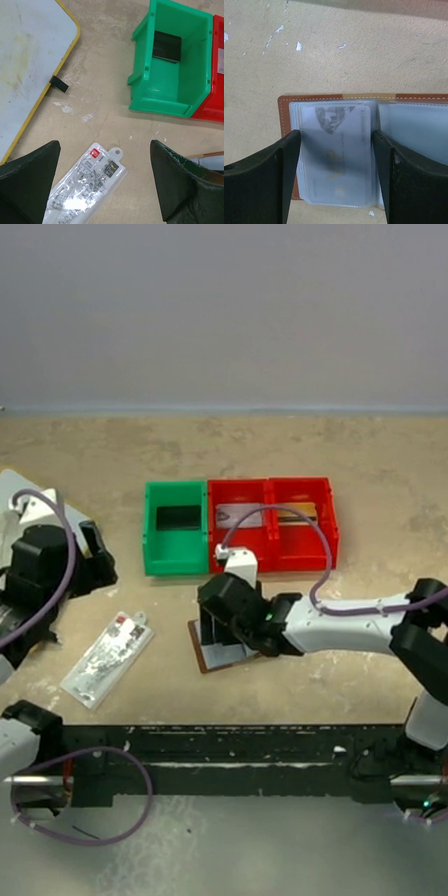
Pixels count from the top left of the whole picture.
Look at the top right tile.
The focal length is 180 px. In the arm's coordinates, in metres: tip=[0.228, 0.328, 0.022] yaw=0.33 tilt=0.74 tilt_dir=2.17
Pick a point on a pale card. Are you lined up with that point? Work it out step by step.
Pale card: pixel (338, 172)
Where the gripper would land if it went straight down: (336, 133)
Offset right in the picture ≈ 0.001 m
Offset up in the picture ≈ -0.033 m
Picture right, in the arm's axes = (cos(yaw), sin(yaw)) = (cos(0.33), sin(0.33)) = (0.946, 0.324)
Picture up, in the arm's axes = (-sin(yaw), cos(yaw)) = (-0.324, 0.946)
Move = offset right × picture right + offset up × picture up = 0.001 × (0.946, 0.324) + (-0.033) × (-0.324, 0.946) = (0.012, -0.031) m
New position = tip + move = (0.228, 0.328) + (0.012, -0.031) = (0.240, 0.297) m
Distance to move = √(0.012² + (-0.031)²) = 0.033 m
Lined up (within 0.02 m)? 0.033 ≥ 0.02, so no
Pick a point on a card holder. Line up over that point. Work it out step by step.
Card holder: pixel (426, 130)
Where the gripper would land if it went straight down: (336, 133)
Offset right in the picture ≈ 0.067 m
Offset up in the picture ≈ 0.005 m
Picture right, in the arm's axes = (cos(yaw), sin(yaw)) = (cos(0.33), sin(0.33)) = (0.946, 0.324)
Picture up, in the arm's axes = (-sin(yaw), cos(yaw)) = (-0.324, 0.946)
Move = offset right × picture right + offset up × picture up = 0.067 × (0.946, 0.324) + 0.005 × (-0.324, 0.946) = (0.062, 0.026) m
New position = tip + move = (0.228, 0.328) + (0.062, 0.026) = (0.290, 0.354) m
Distance to move = √(0.062² + 0.026²) = 0.067 m
Lined up before moving (within 0.02 m)? 0.067 ≥ 0.02, so no
